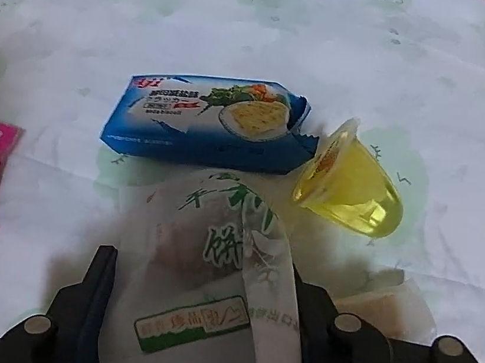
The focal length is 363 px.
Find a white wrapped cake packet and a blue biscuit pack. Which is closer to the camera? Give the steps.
White wrapped cake packet: pixel (205, 280), depth ≈ 9.5 cm
Blue biscuit pack: pixel (205, 127), depth ≈ 15.6 cm
Comparison: 9.5 < 15.6
Closer: white wrapped cake packet
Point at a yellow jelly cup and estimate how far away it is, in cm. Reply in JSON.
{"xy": [353, 186], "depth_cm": 12.5}
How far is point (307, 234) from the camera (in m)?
0.144
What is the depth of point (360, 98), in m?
0.193
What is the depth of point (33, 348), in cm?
6.7
